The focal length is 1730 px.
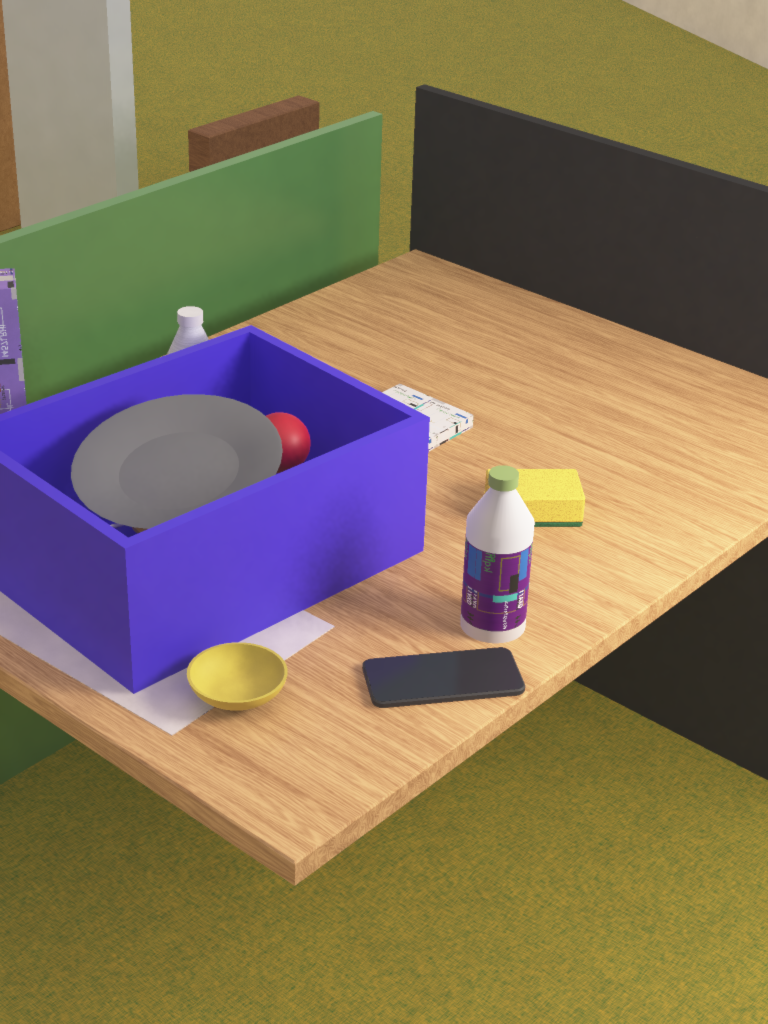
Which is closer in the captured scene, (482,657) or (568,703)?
(482,657)

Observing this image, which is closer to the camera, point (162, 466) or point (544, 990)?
point (162, 466)

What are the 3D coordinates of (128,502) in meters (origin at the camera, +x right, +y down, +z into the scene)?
(-0.265, -0.010, 1.793)

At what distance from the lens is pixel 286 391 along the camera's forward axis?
200.5 centimetres

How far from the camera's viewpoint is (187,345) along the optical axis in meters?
2.037

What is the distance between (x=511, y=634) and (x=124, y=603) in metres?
0.408

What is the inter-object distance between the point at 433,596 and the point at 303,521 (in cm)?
18.2

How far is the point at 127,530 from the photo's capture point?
76.89 inches

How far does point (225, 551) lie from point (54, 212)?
158.2 centimetres

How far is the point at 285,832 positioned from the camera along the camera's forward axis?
60.57 inches

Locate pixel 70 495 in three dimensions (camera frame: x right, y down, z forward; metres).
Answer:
(-0.350, -0.018, 1.927)

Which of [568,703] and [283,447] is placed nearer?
[283,447]

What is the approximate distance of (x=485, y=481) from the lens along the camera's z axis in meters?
2.032

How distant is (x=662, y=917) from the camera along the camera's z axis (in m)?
2.356

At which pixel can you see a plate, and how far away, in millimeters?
[173,458], 1847 millimeters

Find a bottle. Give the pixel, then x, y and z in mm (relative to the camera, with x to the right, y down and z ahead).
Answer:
[497,561], at (114, 50, 1741)

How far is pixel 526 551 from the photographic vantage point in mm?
1750

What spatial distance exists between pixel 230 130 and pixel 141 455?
2748 millimetres

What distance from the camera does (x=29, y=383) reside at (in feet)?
7.553
